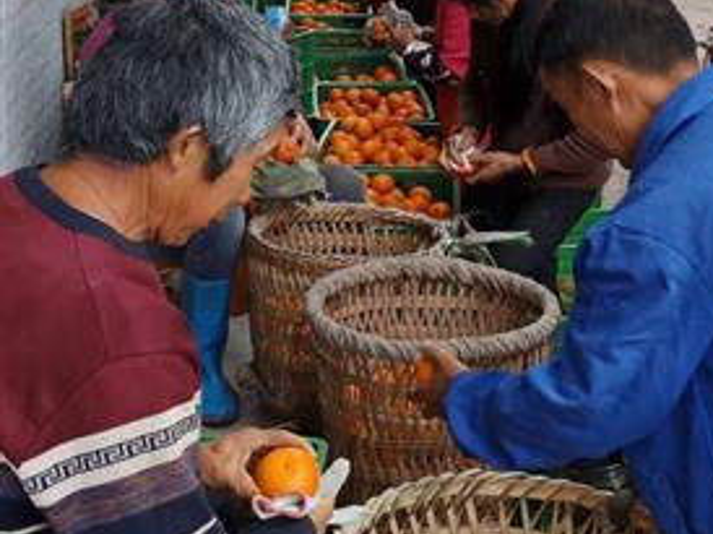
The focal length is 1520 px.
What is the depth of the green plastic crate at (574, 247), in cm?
502.7
